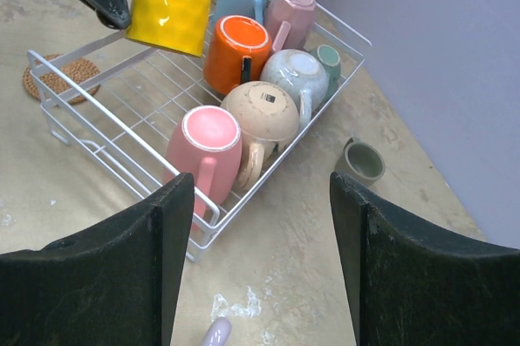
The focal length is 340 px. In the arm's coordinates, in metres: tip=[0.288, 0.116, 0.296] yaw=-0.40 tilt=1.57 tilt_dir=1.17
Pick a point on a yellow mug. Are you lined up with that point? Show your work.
Yellow mug: pixel (169, 8)
Spot straight below the gripper: (185, 316)
Offset right in the picture ≈ -0.074 m
Offset up in the picture ≈ 0.253 m
Picture right, in the arm's axes = (cos(yaw), sin(yaw)) = (cos(-0.40), sin(-0.40)) = (0.921, -0.389)
Picture up, in the arm's axes = (-sin(yaw), cos(yaw)) = (0.389, 0.921)
Move = offset right × picture right + offset up × picture up = -0.074 × (0.921, -0.389) + 0.253 × (0.389, 0.921) = (0.030, 0.262) m
New position = tip + move = (0.288, 0.116) + (0.030, 0.262) = (0.318, 0.378) m
Length of the move = √(0.030² + 0.262²) = 0.264 m
Lined up (within 0.02 m)? 0.264 ≥ 0.02, so no
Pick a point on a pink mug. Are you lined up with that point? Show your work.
Pink mug: pixel (204, 147)
Spot straight below the gripper: (185, 316)
Offset right in the picture ≈ -0.016 m (as if seen from straight overhead; perspective puts the point's pixel right of the landing spot)
Offset up in the picture ≈ 0.114 m
Picture right, in the arm's axes = (cos(yaw), sin(yaw)) = (cos(-0.40), sin(-0.40)) = (0.921, -0.389)
Picture up, in the arm's axes = (-sin(yaw), cos(yaw)) = (0.389, 0.921)
Move = offset right × picture right + offset up × picture up = -0.016 × (0.921, -0.389) + 0.114 × (0.389, 0.921) = (0.030, 0.111) m
New position = tip + move = (0.288, 0.116) + (0.030, 0.111) = (0.318, 0.227) m
Length of the move = √(0.030² + 0.111²) = 0.115 m
Lined up (within 0.02 m)? 0.115 ≥ 0.02, so no
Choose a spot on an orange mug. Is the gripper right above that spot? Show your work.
Orange mug: pixel (242, 43)
Spot straight below the gripper: (185, 316)
Offset right in the picture ≈ 0.016 m
Offset up in the picture ≈ 0.308 m
Picture right, in the arm's axes = (cos(yaw), sin(yaw)) = (cos(-0.40), sin(-0.40)) = (0.921, -0.389)
Picture up, in the arm's axes = (-sin(yaw), cos(yaw)) = (0.389, 0.921)
Move = offset right × picture right + offset up × picture up = 0.016 × (0.921, -0.389) + 0.308 × (0.389, 0.921) = (0.135, 0.277) m
New position = tip + move = (0.288, 0.116) + (0.135, 0.277) = (0.423, 0.393) m
Length of the move = √(0.135² + 0.277²) = 0.308 m
Lined up (within 0.02 m)? 0.308 ≥ 0.02, so no
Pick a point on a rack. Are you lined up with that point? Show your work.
Rack: pixel (134, 104)
Spot straight below the gripper: (185, 316)
Offset right in the picture ≈ -0.115 m
Offset up in the picture ≈ 0.280 m
Picture right, in the arm's axes = (cos(yaw), sin(yaw)) = (cos(-0.40), sin(-0.40)) = (0.921, -0.389)
Picture up, in the arm's axes = (-sin(yaw), cos(yaw)) = (0.389, 0.921)
Move = offset right × picture right + offset up × picture up = -0.115 × (0.921, -0.389) + 0.280 × (0.389, 0.921) = (0.003, 0.303) m
New position = tip + move = (0.288, 0.116) + (0.003, 0.303) = (0.291, 0.419) m
Length of the move = √(0.003² + 0.303²) = 0.303 m
Lined up (within 0.02 m)? 0.303 ≥ 0.02, so no
